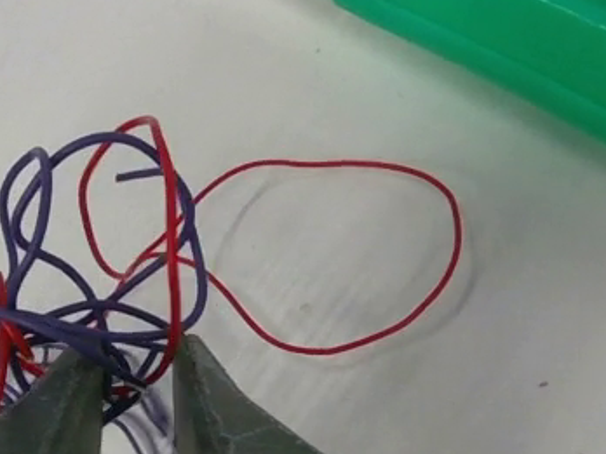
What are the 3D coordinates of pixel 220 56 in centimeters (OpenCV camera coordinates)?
(-3.1, -6.3, 28.2)

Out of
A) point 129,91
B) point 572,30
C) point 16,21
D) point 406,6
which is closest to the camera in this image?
point 572,30

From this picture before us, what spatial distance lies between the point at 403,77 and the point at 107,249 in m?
0.117

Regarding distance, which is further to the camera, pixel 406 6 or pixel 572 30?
pixel 406 6

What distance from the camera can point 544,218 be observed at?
23.8cm

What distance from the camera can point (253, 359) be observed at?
0.242 meters

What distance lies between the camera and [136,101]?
284mm

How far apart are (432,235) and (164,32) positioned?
130mm

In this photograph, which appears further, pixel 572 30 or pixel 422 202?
pixel 422 202

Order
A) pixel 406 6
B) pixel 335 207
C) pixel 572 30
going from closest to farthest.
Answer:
pixel 572 30 → pixel 406 6 → pixel 335 207

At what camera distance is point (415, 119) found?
0.842 feet

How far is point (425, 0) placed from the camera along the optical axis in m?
0.228

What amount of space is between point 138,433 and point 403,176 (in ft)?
0.392

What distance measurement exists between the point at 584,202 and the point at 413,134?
53mm

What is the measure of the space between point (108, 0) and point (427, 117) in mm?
139

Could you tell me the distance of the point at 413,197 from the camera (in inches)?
9.78

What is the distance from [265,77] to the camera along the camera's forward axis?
0.900ft

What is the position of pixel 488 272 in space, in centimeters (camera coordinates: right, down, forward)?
(5.2, 1.4, 23.6)

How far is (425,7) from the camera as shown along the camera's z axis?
0.228m

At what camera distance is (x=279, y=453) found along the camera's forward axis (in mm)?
87

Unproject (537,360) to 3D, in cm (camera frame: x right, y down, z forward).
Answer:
(6.3, 3.8, 22.5)
